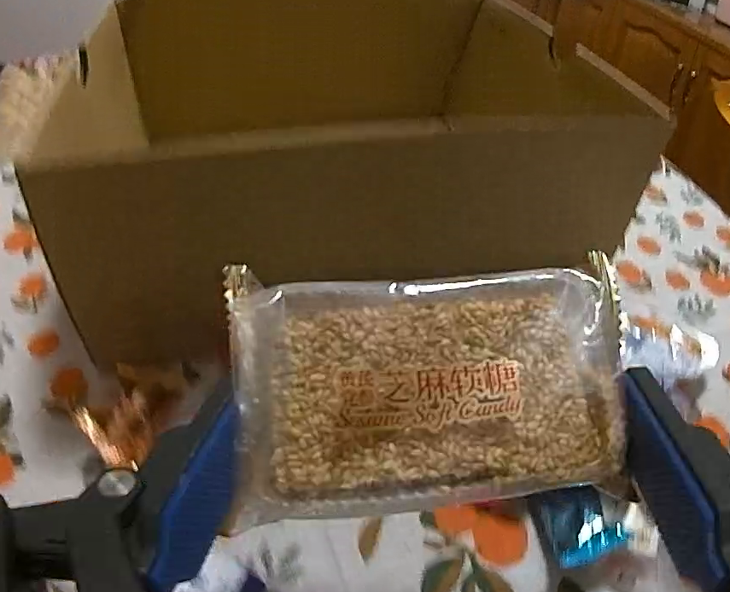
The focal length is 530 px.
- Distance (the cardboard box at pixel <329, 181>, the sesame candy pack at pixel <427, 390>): 112 mm
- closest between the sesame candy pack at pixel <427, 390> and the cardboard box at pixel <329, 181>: the sesame candy pack
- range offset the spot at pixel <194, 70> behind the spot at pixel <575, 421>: 260 mm
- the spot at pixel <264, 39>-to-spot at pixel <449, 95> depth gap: 78 mm
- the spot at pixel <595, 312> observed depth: 112 mm
